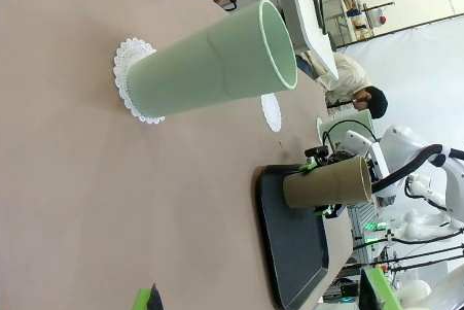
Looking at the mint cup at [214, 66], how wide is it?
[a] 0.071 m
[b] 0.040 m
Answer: a
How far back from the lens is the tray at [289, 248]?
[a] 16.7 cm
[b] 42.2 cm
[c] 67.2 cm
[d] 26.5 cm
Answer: c
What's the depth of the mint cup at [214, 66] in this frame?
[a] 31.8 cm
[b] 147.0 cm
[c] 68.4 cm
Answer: a
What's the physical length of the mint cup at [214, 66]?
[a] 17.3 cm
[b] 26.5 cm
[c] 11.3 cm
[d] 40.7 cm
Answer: a
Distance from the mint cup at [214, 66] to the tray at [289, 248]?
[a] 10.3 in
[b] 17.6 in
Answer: b
